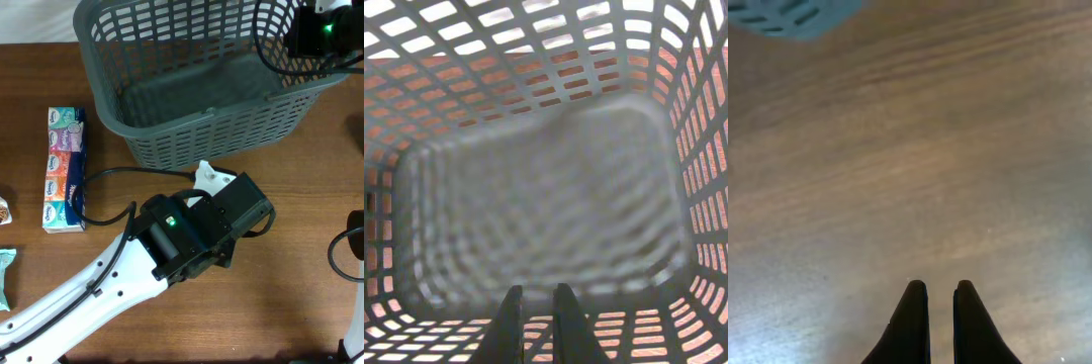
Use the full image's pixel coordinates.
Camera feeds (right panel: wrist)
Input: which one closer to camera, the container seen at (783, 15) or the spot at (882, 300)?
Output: The container seen at (783, 15) is closest.
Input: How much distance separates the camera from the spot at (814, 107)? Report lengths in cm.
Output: Estimated at 31.8 centimetres.
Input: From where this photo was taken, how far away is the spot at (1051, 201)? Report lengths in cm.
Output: It's roughly 28.9 centimetres from the lens.
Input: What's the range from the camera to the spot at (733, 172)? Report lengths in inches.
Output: 13.1 inches.
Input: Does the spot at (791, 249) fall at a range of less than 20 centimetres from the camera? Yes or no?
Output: no
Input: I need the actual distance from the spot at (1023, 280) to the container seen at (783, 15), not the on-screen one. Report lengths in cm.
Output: It comes to 29.1 centimetres.
